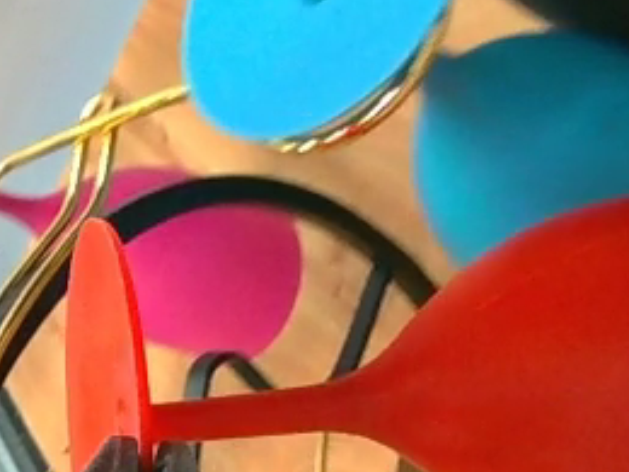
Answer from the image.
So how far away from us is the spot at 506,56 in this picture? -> 25.0 cm
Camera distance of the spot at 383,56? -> 18.2 cm
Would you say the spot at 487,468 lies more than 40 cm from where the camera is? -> no
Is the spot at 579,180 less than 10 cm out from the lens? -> no
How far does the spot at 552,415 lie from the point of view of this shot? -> 15.0 cm
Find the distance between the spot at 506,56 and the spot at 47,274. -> 13.1 cm
